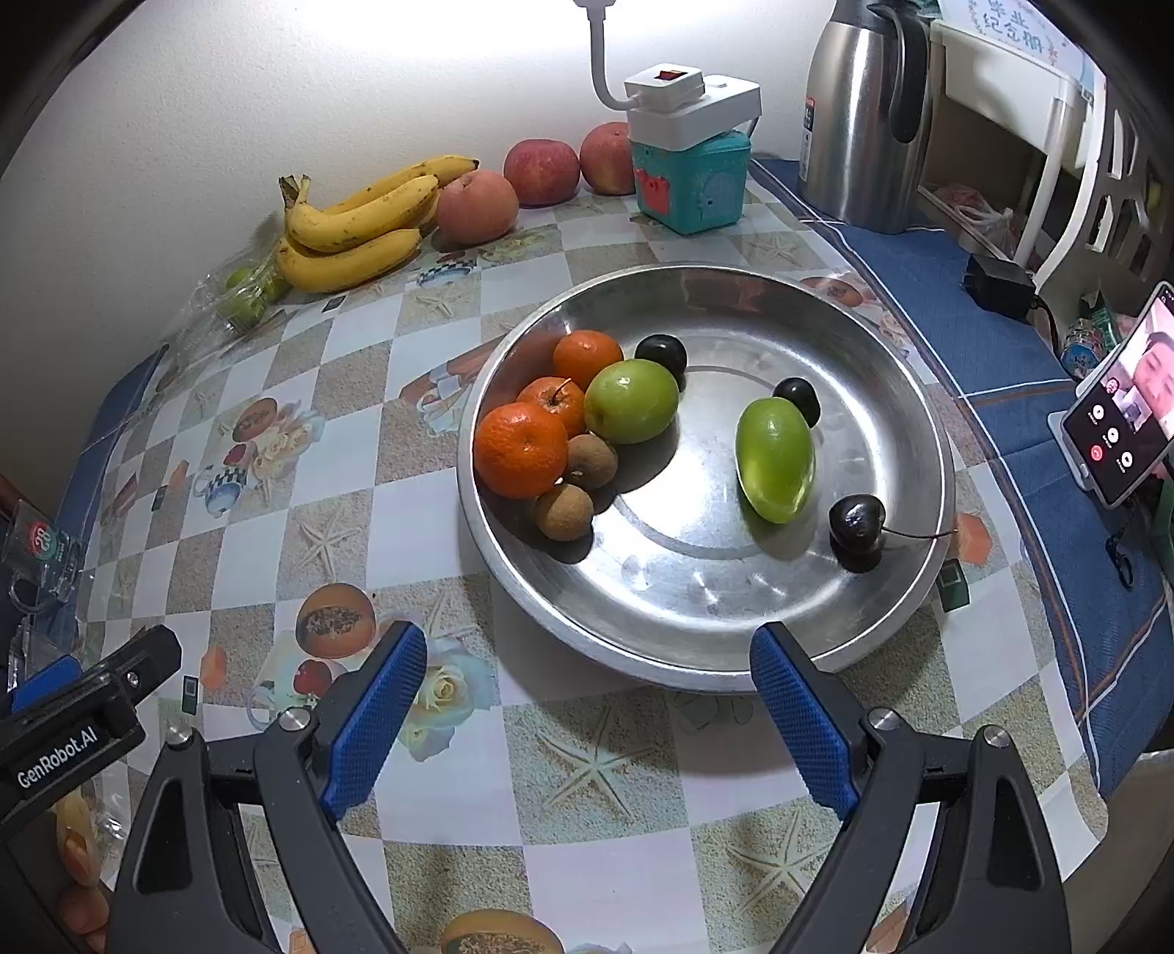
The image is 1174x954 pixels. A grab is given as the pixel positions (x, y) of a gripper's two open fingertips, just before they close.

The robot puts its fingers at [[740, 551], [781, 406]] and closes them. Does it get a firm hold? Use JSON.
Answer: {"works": true}

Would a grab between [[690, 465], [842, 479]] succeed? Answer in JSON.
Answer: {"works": true}

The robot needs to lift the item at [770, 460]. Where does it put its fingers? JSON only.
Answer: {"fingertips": [[711, 475], [823, 471]]}

